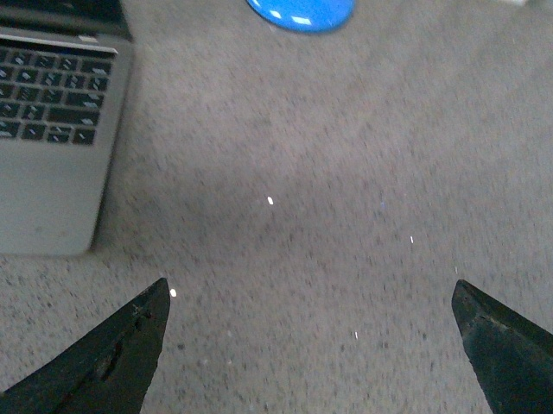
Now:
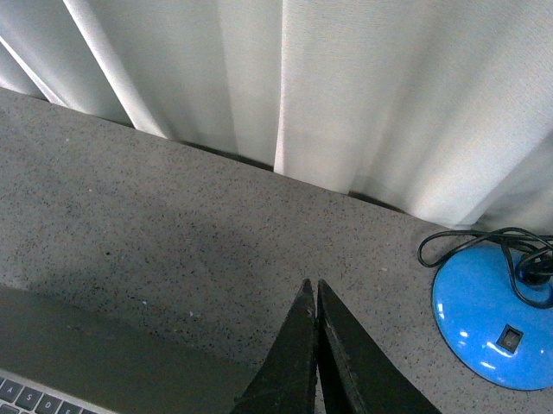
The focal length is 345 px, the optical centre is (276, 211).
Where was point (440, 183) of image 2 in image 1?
out of view
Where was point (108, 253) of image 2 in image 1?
out of view
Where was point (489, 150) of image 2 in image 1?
out of view
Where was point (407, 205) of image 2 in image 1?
out of view
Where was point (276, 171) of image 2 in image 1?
out of view
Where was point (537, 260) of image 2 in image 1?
out of view
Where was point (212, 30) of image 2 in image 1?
out of view
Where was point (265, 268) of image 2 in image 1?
out of view
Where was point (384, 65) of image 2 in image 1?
out of view
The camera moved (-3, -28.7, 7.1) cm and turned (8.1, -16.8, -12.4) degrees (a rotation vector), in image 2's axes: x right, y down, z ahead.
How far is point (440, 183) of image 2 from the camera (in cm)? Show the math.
In image 1: out of view, so can't triangulate
Estimated depth ≈ 33.9 cm
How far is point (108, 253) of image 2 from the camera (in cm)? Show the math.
In image 1: out of view, so can't triangulate
Estimated depth ≈ 36.5 cm
